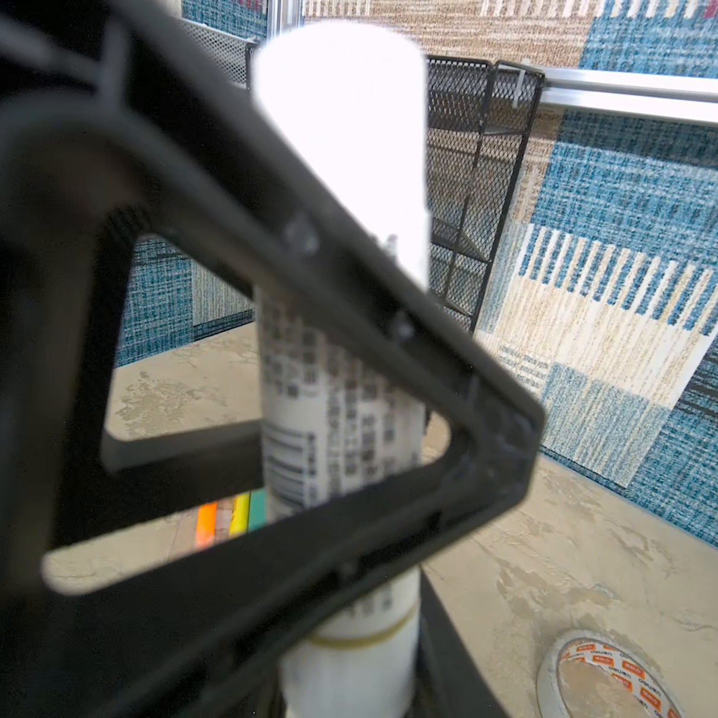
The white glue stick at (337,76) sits 9.4 centimetres from the gripper's fingertips.
